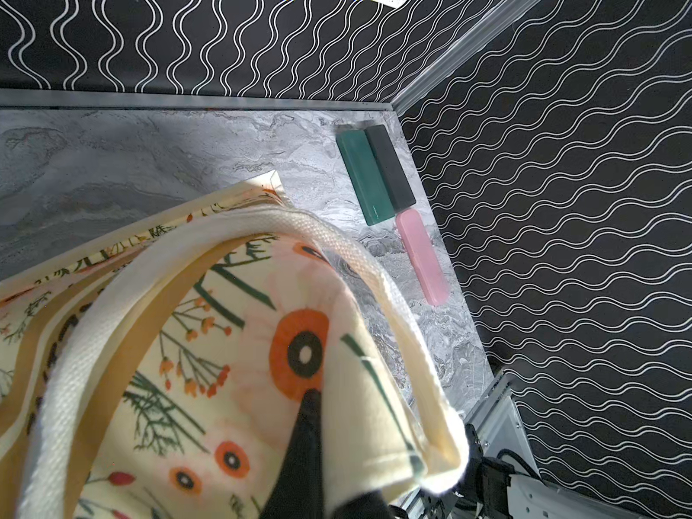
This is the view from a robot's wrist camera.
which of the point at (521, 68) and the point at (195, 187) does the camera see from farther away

The point at (521, 68)

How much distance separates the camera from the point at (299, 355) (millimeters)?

Around 110 mm

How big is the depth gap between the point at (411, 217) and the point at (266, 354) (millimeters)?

Around 587 mm

